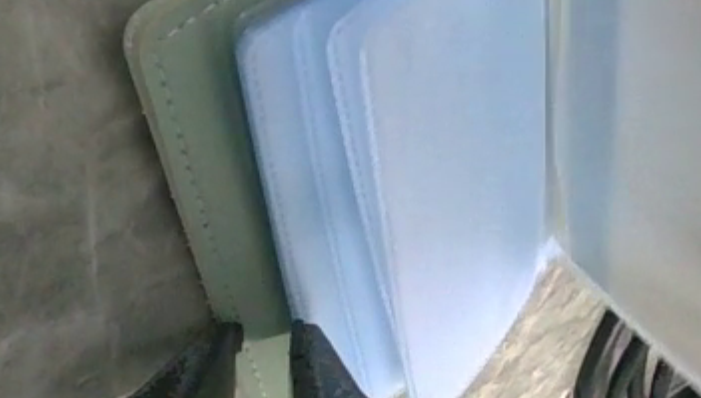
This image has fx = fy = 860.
Query: Can you tell if the spot at pixel (556, 251) is more than 30 centimetres away from the camera? Answer yes or no.
Result: no
Query: please estimate depth for the spot at pixel (252, 239)
Answer in a sentence.
Result: In this image, the depth of the spot at pixel (252, 239) is roughly 13.5 centimetres.
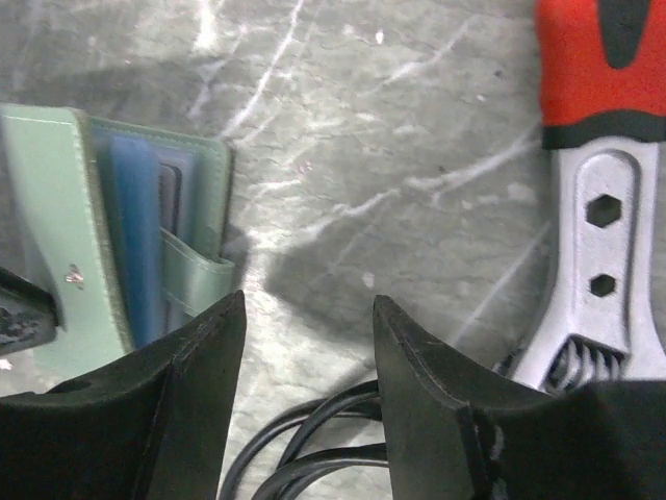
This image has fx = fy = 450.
Query: Can you tell if the spot at pixel (585, 60) is more than 4 centimetres away from the camera? Answer yes or no.
Result: yes
Query: please estimate depth for the spot at pixel (96, 310)
Answer in a sentence.
Result: In this image, the depth of the spot at pixel (96, 310) is roughly 15.0 centimetres.
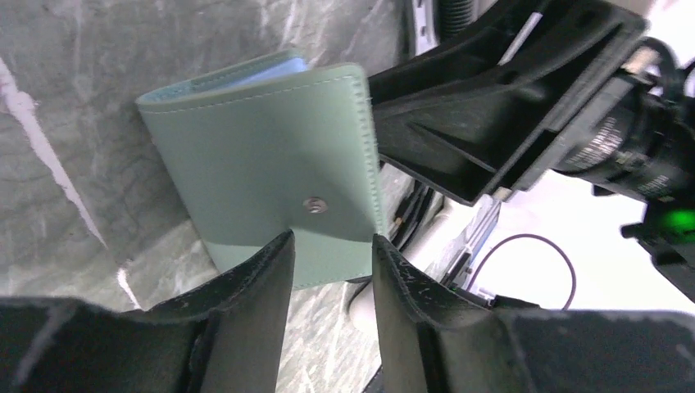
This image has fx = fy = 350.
Query: Can you tell if the spot at pixel (177, 131) is more than 30 centimetres away from the camera? Answer yes or no.
Result: no
Query: please estimate depth for the spot at pixel (57, 124)
Answer in a sentence.
Result: In this image, the depth of the spot at pixel (57, 124) is roughly 10.6 centimetres.
